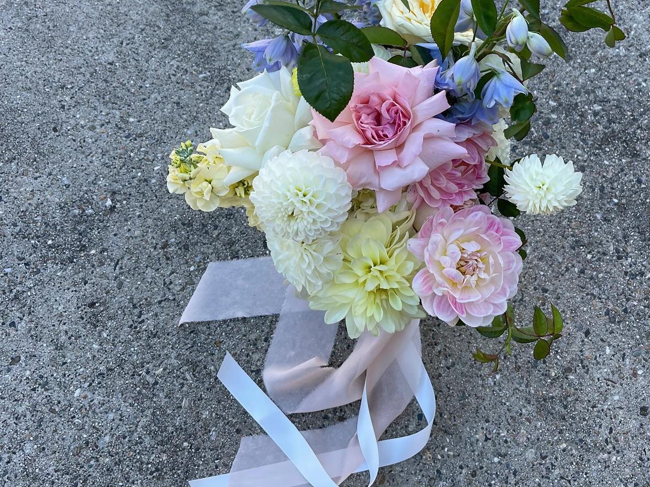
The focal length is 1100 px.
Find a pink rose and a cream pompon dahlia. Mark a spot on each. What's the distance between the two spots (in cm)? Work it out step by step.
Pink rose: at (390, 131), depth ≈ 76.2 cm
Cream pompon dahlia: at (373, 275), depth ≈ 81.6 cm
Difference across the image ≈ 10.8 cm
Depth difference = 81.6 − 76.2 = 5.4 cm
Distance = √(difference across the image² + depth difference²) = √(10.8² + 5.4²) = 12.1 cm
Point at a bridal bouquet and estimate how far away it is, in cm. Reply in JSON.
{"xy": [397, 83], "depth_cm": 76.6}
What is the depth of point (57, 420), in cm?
100.8
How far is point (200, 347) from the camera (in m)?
1.052
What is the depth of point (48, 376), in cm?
102.9
